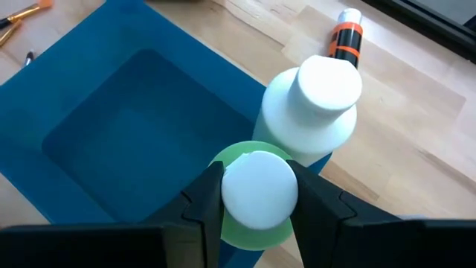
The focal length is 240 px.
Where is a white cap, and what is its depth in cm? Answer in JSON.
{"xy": [260, 182], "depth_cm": 8.5}
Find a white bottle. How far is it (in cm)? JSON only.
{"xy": [306, 120], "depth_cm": 10.6}
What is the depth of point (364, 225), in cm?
5.4
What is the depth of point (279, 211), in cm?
8.3
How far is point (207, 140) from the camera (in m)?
0.26
